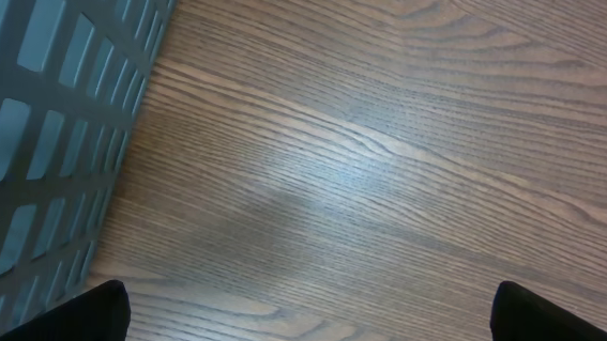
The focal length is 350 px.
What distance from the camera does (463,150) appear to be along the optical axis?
0.298 m

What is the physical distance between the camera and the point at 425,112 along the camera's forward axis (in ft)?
0.967

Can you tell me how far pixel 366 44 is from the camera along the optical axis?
0.951 feet

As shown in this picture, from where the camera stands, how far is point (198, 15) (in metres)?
0.276

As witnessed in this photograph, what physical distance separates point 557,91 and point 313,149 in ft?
0.741

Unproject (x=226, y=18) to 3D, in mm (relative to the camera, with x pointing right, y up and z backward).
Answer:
(-61, 121, -278)

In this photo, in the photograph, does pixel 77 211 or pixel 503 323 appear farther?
pixel 77 211

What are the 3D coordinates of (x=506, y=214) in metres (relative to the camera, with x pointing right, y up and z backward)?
(0.179, -0.039, -0.302)

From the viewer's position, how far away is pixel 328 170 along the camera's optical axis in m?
0.286

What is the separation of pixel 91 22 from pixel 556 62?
354mm

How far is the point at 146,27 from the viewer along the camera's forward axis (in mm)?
210

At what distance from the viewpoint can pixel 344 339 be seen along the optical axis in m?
0.287

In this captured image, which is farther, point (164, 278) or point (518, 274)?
point (518, 274)

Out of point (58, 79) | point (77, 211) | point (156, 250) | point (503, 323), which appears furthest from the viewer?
point (156, 250)

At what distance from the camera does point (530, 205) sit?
30.5cm

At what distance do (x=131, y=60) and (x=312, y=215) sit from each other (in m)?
0.169

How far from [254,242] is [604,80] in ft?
1.127

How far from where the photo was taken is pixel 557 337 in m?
0.067

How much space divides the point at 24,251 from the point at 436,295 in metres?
0.287

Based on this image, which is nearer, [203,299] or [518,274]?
[203,299]

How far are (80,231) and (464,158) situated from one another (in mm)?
293

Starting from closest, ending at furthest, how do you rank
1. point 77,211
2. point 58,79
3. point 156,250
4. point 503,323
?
1. point 503,323
2. point 58,79
3. point 77,211
4. point 156,250

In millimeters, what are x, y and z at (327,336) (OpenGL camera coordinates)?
(20, -139, -286)
